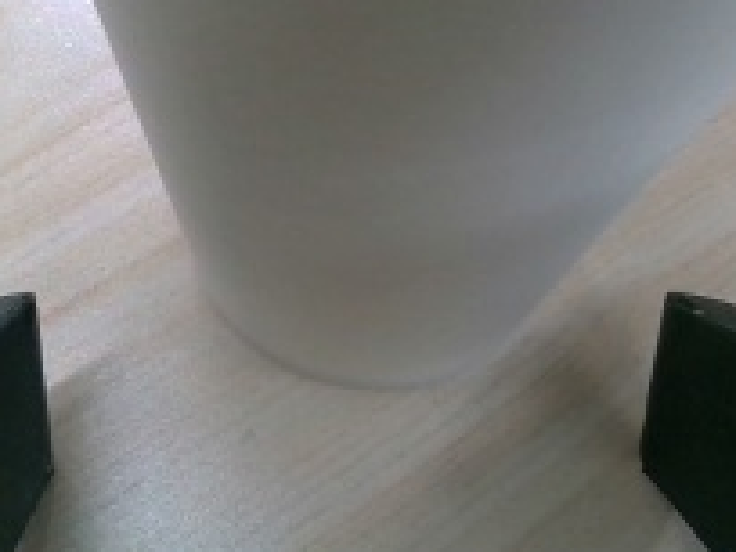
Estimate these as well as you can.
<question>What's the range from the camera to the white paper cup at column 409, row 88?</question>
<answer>roughly 45 mm</answer>
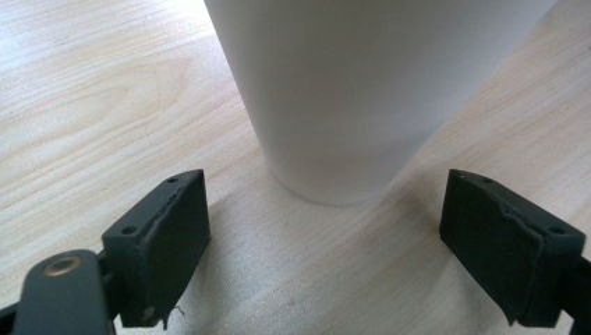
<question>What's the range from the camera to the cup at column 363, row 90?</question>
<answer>roughly 45 mm</answer>
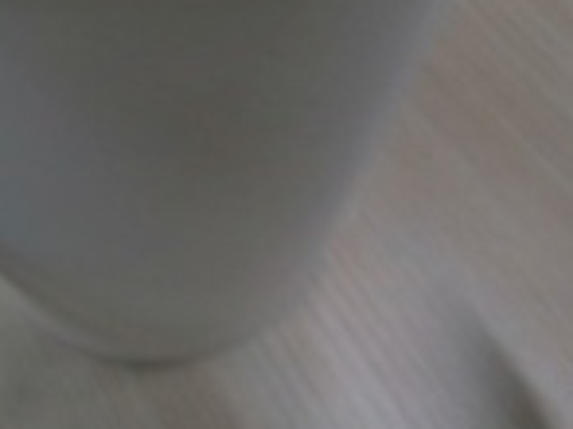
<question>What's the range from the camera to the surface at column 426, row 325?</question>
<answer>roughly 127 mm</answer>
